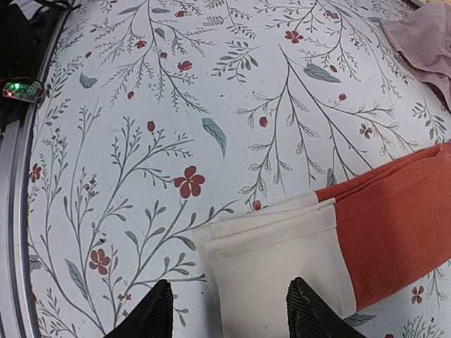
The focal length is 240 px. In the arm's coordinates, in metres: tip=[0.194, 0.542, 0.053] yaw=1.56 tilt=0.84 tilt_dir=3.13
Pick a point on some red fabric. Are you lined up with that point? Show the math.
Red fabric: at (393, 222)
Where the gripper would land if it went straight down: (229, 284)
Error right in the picture ≈ 0.104 m
Error up in the picture ≈ 0.026 m
Picture right, in the arm's axes = (cos(yaw), sin(yaw)) = (cos(1.56), sin(1.56)) = (0.011, 1.000)
Picture up, in the arm's axes = (-sin(yaw), cos(yaw)) = (-1.000, 0.011)
Move = error right × picture right + error up × picture up = 0.104 × (0.011, 1.000) + 0.026 × (-1.000, 0.011) = (-0.025, 0.104) m
Target = tip + move = (0.194, 0.542) + (-0.025, 0.104) = (0.169, 0.646) m
Distance to move = √((-0.025)² + 0.104²) = 0.107 m
Lined up (within 0.02 m)? 0.107 ≥ 0.02, so no
